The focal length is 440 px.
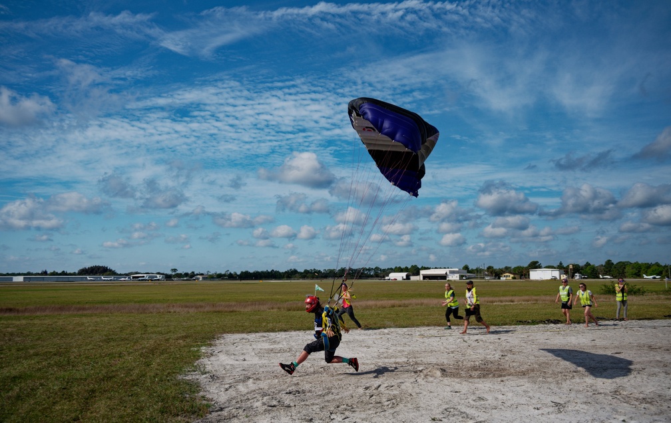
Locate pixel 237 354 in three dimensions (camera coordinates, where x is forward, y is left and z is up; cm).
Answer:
(1277, 285, -419)

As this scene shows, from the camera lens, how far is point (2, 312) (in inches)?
1149

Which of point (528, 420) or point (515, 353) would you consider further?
point (515, 353)

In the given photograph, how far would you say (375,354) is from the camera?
12.5 meters

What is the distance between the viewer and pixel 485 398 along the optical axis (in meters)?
8.30

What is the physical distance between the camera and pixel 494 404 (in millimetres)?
7930

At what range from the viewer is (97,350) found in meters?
13.6

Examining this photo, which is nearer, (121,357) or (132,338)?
(121,357)

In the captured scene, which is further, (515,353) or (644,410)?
(515,353)

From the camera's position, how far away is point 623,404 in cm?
790

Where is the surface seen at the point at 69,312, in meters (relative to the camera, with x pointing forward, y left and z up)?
(28.09, 17.09, -6.52)

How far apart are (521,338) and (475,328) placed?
3.40 metres

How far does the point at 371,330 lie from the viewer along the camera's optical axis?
57.8ft

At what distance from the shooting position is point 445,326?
1841cm

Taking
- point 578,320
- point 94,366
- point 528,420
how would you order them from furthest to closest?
point 578,320 > point 94,366 > point 528,420

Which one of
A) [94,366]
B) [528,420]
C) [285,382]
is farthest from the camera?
[94,366]

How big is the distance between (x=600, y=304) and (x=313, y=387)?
27215 mm

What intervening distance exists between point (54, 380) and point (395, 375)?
7.72 metres

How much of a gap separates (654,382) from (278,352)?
30.5ft

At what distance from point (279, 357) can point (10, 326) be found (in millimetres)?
15691

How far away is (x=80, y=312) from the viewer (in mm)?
28922

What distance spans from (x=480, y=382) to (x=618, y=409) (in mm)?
2515

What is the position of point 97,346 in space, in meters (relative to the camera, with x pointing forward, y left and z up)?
(14.46, 7.87, -4.46)
